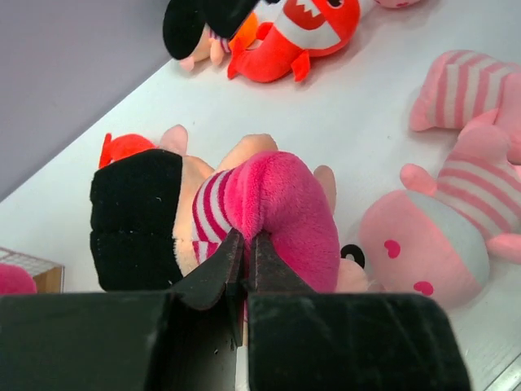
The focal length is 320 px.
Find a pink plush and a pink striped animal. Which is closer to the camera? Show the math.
Pink plush: at (427, 236), depth ≈ 26.7 cm
Pink striped animal: at (467, 83), depth ≈ 32.8 cm
Compare the depths: 26.7 < 32.8
Closer: pink plush
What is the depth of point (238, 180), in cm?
14.4
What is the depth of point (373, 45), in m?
0.485
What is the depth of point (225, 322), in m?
0.076
